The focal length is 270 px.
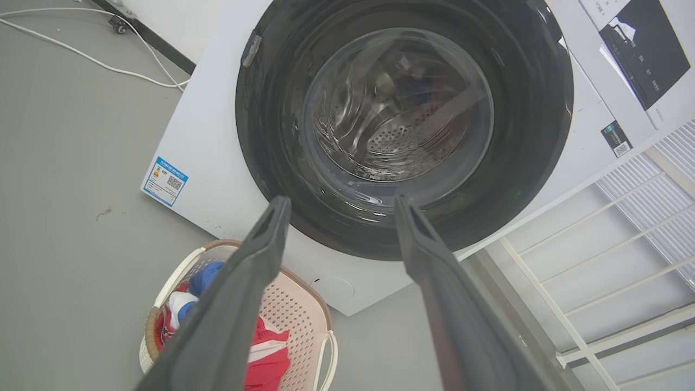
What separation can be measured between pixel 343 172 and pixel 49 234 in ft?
1.77

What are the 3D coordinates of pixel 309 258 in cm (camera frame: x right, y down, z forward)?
(-8.2, 16.5, 62.0)

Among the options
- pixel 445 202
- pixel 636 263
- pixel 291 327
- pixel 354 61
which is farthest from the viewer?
pixel 636 263

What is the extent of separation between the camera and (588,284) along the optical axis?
1526 millimetres

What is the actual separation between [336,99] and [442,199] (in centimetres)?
25.9

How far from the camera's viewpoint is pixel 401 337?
864mm

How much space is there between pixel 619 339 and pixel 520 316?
1.661ft

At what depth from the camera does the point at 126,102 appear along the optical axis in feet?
2.41

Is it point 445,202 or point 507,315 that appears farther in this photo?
point 507,315

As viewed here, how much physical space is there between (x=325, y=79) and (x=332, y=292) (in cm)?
51.1

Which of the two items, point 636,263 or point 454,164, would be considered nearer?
point 454,164

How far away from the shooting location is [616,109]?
1.246 ft

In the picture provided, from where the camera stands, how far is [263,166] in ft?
1.50

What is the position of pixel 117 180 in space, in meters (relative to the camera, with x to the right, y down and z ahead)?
(-0.511, -0.015, 0.584)

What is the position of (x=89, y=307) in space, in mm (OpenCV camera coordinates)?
(-422, 199, 418)

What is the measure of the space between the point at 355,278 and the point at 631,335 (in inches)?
70.62

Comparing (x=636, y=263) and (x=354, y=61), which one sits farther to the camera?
(x=636, y=263)

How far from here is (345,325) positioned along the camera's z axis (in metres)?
0.75

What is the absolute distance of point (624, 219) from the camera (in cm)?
143.9

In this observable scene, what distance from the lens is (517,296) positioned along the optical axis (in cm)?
173.2

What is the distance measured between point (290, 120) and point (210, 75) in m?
0.14

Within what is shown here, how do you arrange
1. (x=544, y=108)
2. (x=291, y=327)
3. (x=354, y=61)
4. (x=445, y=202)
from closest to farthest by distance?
(x=544, y=108)
(x=354, y=61)
(x=445, y=202)
(x=291, y=327)

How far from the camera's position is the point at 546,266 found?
5.508 ft
